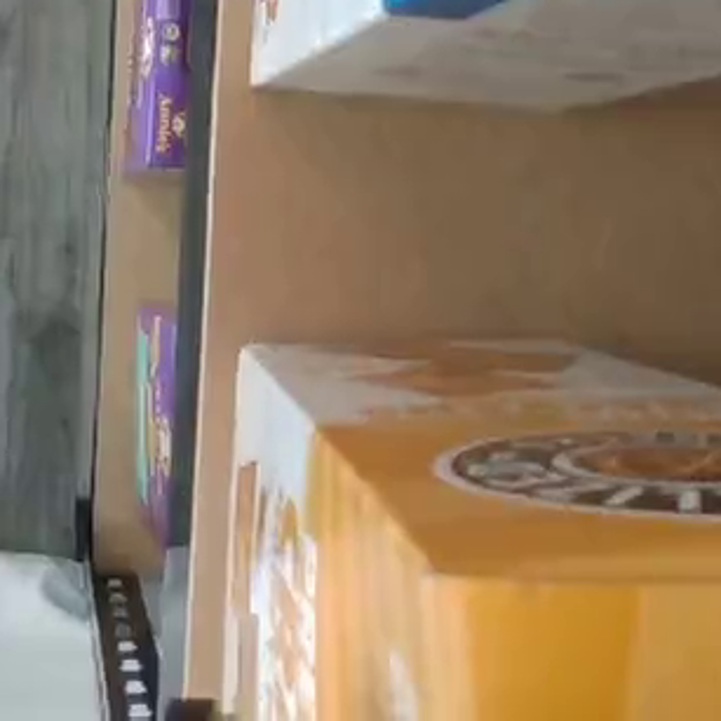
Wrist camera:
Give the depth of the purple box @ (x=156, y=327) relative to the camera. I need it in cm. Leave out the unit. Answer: 85.7
